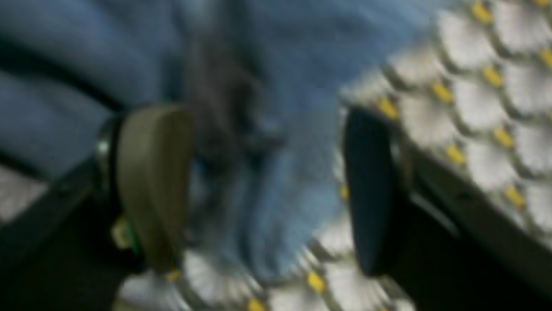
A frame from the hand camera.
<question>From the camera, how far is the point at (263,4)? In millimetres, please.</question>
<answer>~133 millimetres</answer>
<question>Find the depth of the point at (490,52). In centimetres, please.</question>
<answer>~18.0 centimetres</answer>
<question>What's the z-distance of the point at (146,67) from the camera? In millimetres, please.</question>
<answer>~136 millimetres</answer>
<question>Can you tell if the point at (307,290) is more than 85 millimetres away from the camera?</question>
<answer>Yes</answer>
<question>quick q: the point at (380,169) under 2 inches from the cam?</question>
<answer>No</answer>
